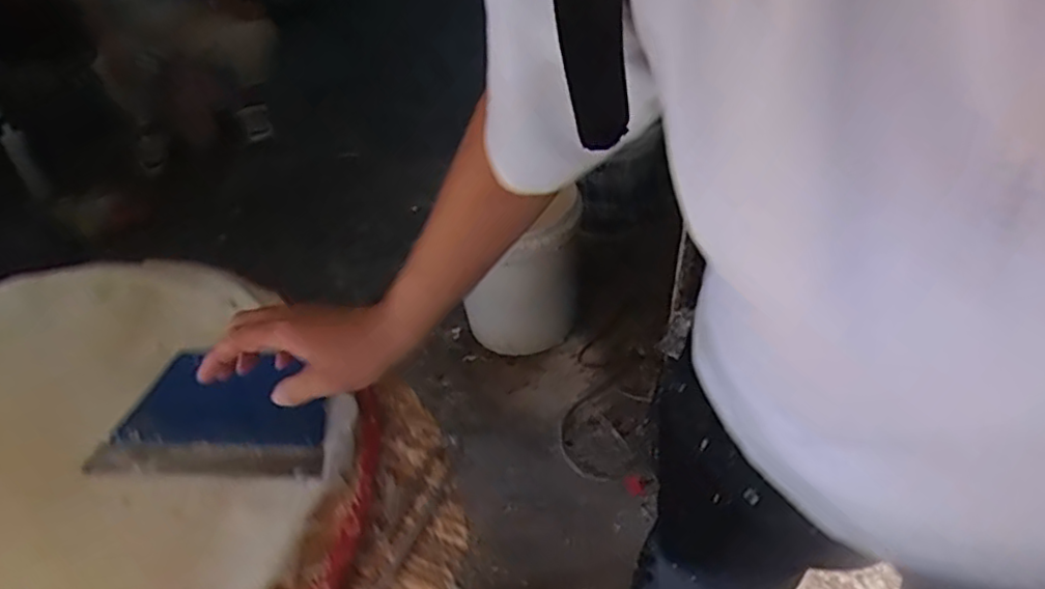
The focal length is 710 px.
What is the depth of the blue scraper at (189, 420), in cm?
58.1
